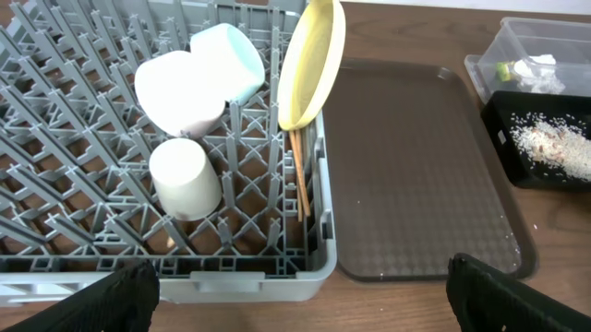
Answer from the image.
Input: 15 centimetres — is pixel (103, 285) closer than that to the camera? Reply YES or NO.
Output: YES
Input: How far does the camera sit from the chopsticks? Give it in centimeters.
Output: about 41 centimetres
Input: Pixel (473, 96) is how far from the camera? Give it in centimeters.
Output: about 58 centimetres
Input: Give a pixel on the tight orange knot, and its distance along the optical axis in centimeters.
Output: not found
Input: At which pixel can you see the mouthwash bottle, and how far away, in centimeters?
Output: can't see any mouthwash bottle
